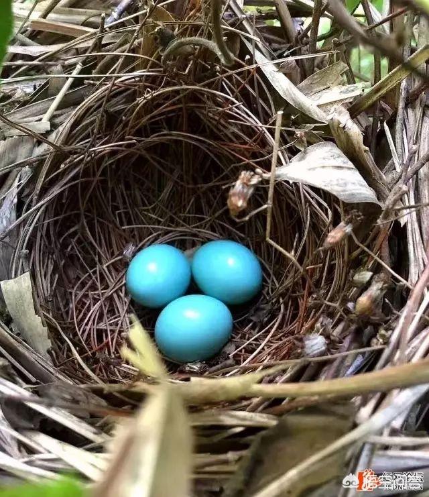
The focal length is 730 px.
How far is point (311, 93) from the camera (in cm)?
23.7
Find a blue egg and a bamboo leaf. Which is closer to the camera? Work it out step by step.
Blue egg: pixel (193, 328), depth: about 25.2 cm
Bamboo leaf: pixel (327, 174), depth: about 20.6 cm
Depths: 20.6 < 25.2
Closer to the camera: bamboo leaf
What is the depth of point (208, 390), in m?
0.16
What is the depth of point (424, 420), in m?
0.19
